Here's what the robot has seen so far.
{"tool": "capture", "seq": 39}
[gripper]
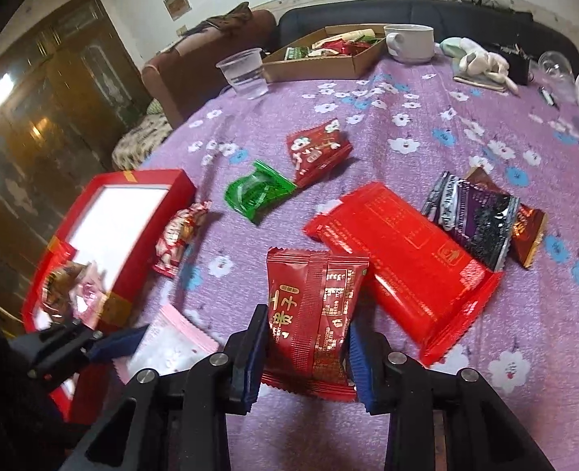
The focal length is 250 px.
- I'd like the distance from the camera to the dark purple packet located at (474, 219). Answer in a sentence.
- By my estimate, the dark purple packet located at (474, 219) is 0.112 meters from the camera.
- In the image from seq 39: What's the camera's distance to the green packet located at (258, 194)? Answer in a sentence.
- The range from the camera to the green packet located at (258, 194) is 0.187 meters.
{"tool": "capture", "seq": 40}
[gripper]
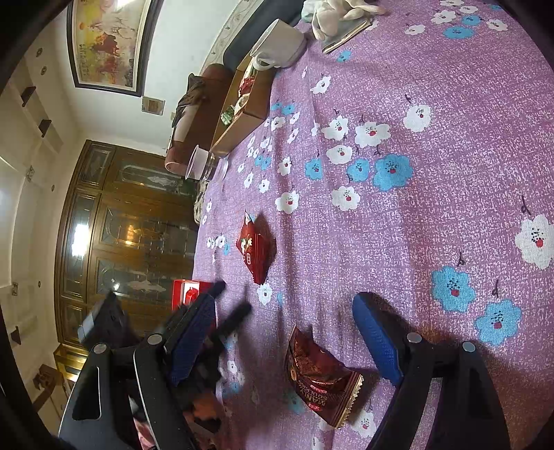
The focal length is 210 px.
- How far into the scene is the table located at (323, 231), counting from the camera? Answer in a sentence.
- The distance between the lens and the table located at (323, 231) is 0.149 meters.
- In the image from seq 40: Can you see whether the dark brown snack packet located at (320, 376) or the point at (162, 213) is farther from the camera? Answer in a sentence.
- Between the dark brown snack packet located at (320, 376) and the point at (162, 213), the greater distance from the camera belongs to the point at (162, 213).
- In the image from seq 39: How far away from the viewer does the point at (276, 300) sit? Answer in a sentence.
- Measured from the camera, the point at (276, 300) is 0.113 meters away.
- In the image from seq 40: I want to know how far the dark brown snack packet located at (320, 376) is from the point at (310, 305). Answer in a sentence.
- The direct distance between the dark brown snack packet located at (320, 376) and the point at (310, 305) works out to 0.053 meters.
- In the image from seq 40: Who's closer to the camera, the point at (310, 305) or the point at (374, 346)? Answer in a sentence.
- The point at (310, 305) and the point at (374, 346) differ in depth, and the closer of them is the point at (374, 346).
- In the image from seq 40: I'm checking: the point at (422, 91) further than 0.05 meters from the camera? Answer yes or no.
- Yes
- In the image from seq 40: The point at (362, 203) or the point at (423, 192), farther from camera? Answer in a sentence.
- Checking the point at (362, 203) against the point at (423, 192), the farther from the camera turns out to be the point at (362, 203).
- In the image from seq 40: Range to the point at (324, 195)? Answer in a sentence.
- The camera is separated from the point at (324, 195) by 0.153 meters.
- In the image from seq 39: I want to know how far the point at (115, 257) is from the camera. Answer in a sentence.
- The z-distance from the camera to the point at (115, 257) is 0.215 meters.
